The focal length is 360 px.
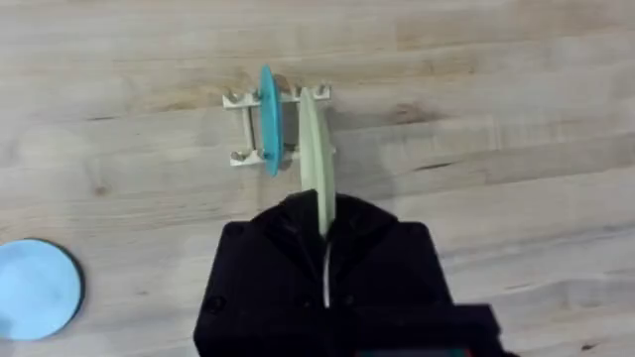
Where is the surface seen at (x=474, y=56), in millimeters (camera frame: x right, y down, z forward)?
(197, -152, 468)

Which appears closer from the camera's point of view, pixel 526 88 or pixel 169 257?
pixel 169 257

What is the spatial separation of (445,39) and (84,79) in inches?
17.35

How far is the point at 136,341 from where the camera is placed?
43.3 centimetres

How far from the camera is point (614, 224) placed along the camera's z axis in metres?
0.494

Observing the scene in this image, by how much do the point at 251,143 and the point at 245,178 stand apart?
4.5cm

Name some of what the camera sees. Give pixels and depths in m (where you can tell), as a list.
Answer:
- dish rack [278,99]: 0.331 m
- cream plate [317,149]

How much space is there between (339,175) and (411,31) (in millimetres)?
204

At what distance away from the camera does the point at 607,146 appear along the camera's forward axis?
0.490m

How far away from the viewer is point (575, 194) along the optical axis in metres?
0.487

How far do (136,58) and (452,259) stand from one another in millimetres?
463

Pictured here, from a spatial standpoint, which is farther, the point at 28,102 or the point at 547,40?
the point at 547,40

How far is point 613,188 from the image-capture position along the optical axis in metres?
0.492

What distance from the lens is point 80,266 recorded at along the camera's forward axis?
424 mm

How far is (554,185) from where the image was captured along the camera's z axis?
48.3 centimetres

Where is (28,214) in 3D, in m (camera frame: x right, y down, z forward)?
(-0.338, 0.048, 0.418)

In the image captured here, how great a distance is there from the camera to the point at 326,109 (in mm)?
450

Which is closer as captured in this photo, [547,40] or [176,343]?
[176,343]
